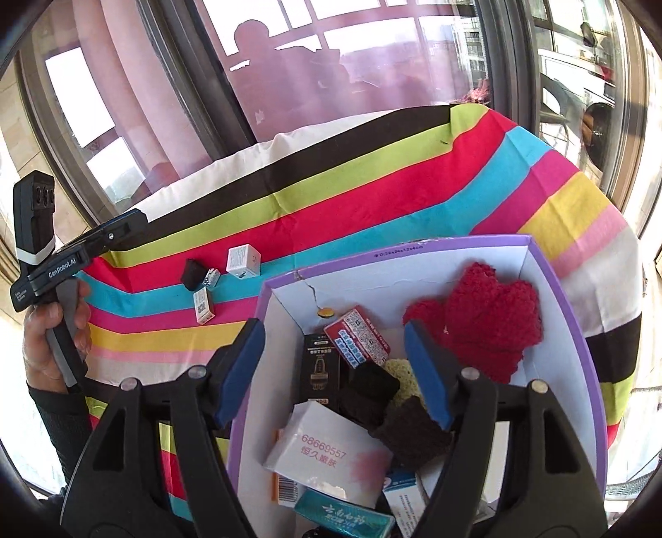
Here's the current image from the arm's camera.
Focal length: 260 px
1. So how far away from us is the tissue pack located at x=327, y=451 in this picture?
143 mm.
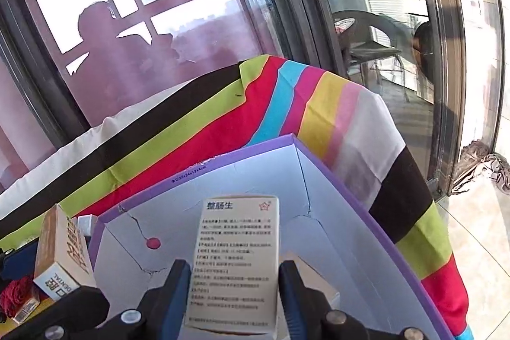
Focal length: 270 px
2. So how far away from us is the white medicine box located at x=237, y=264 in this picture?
114 mm.
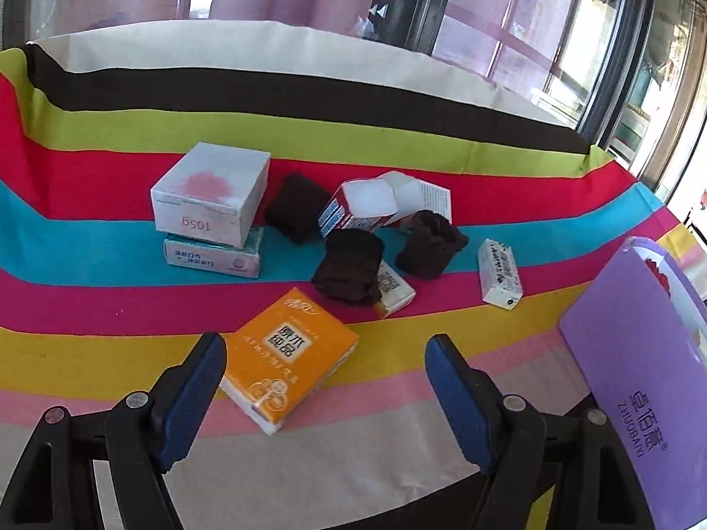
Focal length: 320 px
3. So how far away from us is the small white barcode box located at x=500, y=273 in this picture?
262 mm.
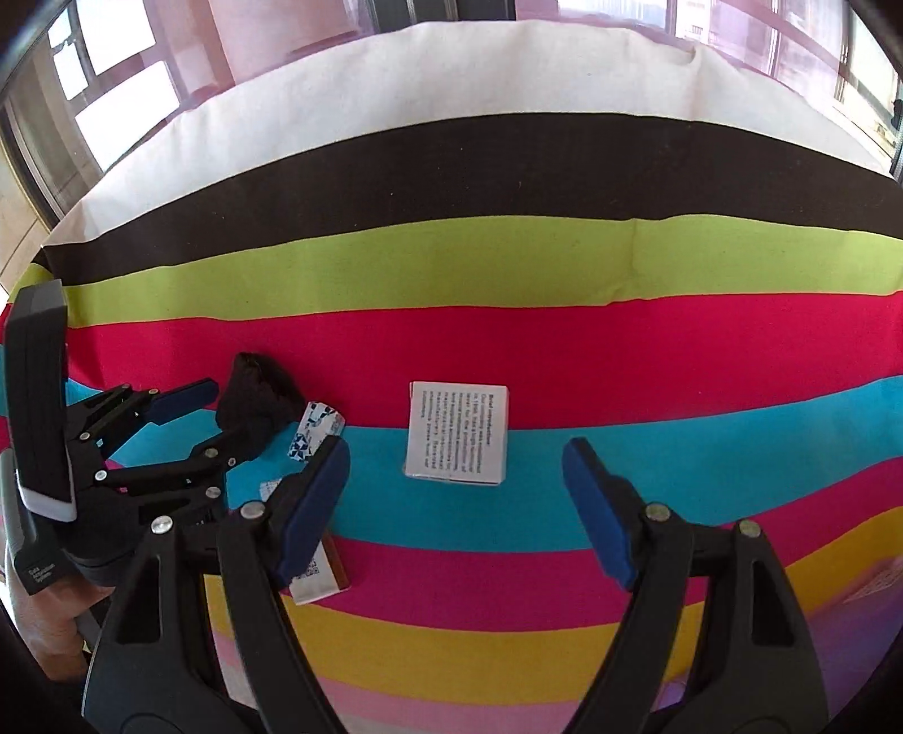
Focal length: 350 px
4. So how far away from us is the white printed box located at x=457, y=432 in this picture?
138 mm.
